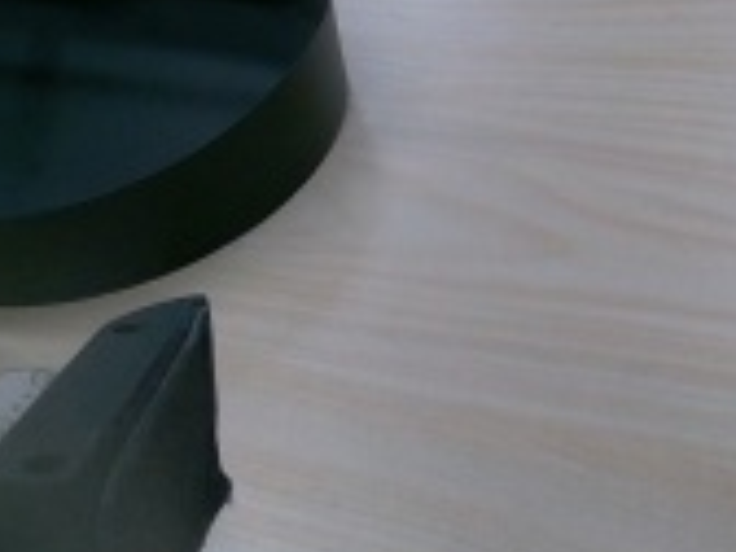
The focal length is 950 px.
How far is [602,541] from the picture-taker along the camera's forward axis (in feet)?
0.560

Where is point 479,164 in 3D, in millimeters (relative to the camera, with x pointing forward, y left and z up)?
(253, -30, 30)

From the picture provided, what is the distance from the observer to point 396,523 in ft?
0.593

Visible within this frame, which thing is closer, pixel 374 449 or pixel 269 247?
pixel 374 449

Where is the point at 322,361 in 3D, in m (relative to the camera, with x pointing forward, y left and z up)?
(0.214, 0.010, -0.019)

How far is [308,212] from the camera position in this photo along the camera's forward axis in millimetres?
251

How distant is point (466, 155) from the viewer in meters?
0.257

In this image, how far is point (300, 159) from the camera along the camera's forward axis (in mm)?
255

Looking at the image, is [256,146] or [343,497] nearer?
[343,497]

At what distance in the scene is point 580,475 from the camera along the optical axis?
181mm

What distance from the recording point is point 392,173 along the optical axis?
0.843 ft

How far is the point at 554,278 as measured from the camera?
0.219 meters

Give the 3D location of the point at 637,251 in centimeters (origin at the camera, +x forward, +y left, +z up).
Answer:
(22.0, -6.3, 0.6)

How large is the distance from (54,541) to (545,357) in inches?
5.84

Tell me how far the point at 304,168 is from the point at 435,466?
101mm

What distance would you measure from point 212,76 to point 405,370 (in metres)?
0.136

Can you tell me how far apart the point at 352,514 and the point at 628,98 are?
0.476 feet

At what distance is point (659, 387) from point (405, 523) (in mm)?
59

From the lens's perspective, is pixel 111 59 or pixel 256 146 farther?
pixel 111 59

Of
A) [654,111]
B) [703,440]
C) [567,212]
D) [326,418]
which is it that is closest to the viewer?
[703,440]

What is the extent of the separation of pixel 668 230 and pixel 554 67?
0.250ft

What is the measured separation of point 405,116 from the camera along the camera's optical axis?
275 mm

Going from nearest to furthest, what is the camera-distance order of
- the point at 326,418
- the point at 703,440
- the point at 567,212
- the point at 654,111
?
the point at 703,440
the point at 326,418
the point at 567,212
the point at 654,111
